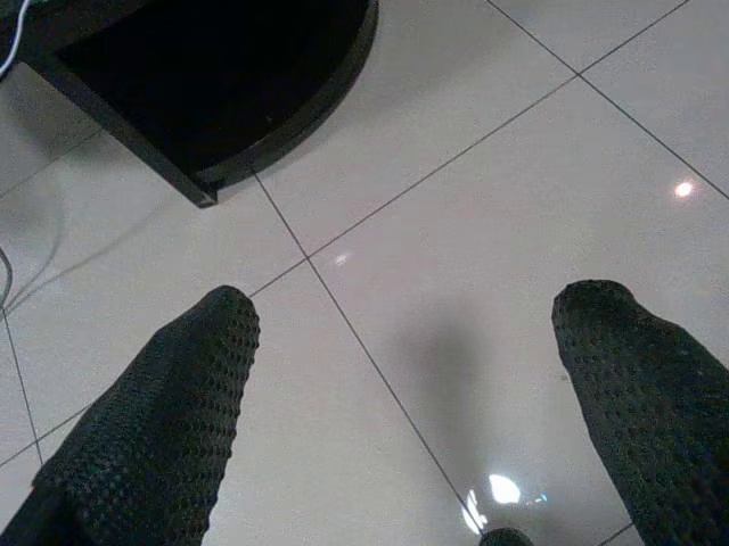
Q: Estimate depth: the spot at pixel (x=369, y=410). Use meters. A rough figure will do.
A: 0.67 meters
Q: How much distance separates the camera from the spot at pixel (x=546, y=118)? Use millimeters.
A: 760 millimeters
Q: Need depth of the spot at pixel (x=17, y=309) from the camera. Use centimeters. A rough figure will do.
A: 88 centimeters
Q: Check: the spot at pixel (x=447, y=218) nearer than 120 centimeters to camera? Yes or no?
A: Yes
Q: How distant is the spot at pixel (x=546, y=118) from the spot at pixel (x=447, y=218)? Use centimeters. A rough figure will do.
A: 24 centimeters
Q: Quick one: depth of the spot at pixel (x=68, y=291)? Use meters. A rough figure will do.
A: 0.86 meters
